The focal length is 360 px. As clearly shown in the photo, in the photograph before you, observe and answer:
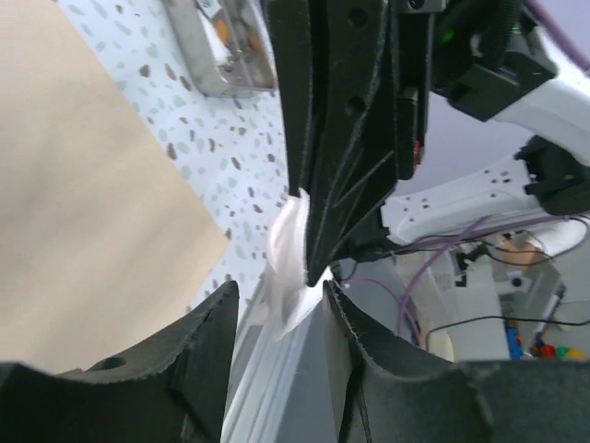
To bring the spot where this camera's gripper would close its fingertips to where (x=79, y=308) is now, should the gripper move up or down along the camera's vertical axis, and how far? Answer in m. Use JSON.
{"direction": "down", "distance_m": 0.041}

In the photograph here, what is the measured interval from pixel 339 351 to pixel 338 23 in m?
0.117

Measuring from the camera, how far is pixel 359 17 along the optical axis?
13.5 centimetres

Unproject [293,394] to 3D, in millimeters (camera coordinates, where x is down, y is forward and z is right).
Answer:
(232, 490, -10)

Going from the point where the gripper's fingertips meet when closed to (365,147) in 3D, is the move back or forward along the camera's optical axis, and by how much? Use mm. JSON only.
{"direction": "forward", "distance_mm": 33}

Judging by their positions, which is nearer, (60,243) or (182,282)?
(60,243)

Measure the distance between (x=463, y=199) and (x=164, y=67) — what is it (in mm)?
410

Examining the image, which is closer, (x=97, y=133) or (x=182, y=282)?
(x=97, y=133)

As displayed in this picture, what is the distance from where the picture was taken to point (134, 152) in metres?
0.355

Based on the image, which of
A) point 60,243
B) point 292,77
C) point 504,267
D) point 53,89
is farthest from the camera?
point 504,267

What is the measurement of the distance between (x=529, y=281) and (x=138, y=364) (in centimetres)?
101.9

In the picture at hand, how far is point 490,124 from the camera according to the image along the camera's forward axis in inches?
28.07

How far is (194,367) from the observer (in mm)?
82

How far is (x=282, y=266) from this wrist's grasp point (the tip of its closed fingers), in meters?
0.014

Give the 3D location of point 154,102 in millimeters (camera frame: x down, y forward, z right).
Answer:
(-135, 397, -163)

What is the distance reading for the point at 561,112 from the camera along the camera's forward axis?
0.292 metres

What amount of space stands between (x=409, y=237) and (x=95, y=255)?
0.406 m

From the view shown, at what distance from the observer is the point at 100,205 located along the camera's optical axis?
1.024ft

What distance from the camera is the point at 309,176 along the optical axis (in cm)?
16.2

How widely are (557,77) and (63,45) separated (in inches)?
16.02

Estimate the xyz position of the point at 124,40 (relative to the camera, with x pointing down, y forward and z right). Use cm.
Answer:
(-19.7, 38.1, -18.9)

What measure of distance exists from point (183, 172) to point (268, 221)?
16.4cm

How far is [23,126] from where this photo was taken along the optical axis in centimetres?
27.2

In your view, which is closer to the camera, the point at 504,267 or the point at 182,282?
the point at 182,282

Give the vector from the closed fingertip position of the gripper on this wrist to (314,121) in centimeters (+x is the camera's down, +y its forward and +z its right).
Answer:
(-7.0, 1.0, 1.4)

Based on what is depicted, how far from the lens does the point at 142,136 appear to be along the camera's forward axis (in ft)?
1.210

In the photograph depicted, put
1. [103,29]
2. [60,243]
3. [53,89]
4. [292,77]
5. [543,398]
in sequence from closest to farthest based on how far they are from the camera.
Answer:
[543,398] < [292,77] < [60,243] < [53,89] < [103,29]
